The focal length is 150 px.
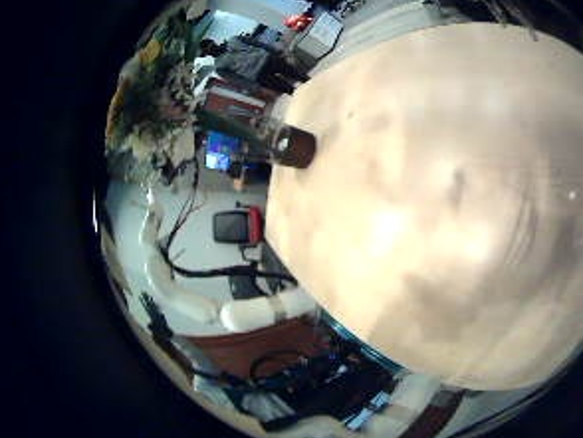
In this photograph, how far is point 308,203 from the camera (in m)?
0.428

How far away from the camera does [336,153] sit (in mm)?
315

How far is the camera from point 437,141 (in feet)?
0.375

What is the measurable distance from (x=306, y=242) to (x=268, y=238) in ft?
1.198

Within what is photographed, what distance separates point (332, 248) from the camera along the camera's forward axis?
0.341m

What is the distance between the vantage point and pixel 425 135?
0.129m

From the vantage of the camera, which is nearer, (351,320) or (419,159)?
(419,159)

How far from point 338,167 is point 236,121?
25.2 cm

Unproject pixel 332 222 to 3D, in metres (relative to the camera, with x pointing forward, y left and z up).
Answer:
(0.335, -0.090, -0.010)

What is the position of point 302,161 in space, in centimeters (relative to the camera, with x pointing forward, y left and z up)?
(40.4, -2.3, 15.7)

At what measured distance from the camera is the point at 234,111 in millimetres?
308

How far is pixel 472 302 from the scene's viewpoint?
85 millimetres

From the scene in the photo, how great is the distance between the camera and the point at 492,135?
0.134 feet

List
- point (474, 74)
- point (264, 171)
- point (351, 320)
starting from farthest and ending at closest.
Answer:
point (264, 171)
point (351, 320)
point (474, 74)

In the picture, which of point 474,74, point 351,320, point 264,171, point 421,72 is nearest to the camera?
point 474,74

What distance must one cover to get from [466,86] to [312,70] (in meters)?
2.961

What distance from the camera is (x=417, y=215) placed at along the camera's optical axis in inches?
6.21

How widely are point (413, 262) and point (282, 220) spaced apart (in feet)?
1.593

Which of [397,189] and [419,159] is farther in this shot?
[397,189]

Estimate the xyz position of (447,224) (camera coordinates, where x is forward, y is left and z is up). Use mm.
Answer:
(120, -190, -19)

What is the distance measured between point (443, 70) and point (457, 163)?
0.175 m

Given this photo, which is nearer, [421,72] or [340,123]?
[421,72]

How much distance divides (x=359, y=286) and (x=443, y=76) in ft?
1.384
